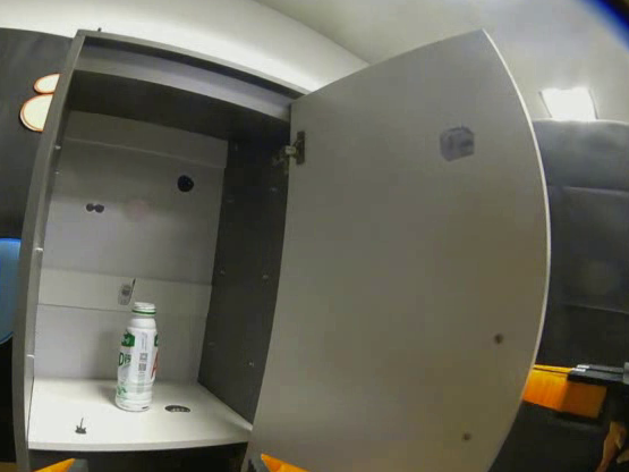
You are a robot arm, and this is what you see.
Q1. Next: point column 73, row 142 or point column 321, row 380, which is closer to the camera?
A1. point column 321, row 380

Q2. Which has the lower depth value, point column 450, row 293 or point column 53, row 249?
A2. point column 450, row 293

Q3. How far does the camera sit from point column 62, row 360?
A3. 52.8 centimeters

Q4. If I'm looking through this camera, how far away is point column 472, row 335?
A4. 30.7 centimeters

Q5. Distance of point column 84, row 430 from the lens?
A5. 34.6 centimeters

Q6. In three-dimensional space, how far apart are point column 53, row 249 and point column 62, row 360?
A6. 25.4 centimeters

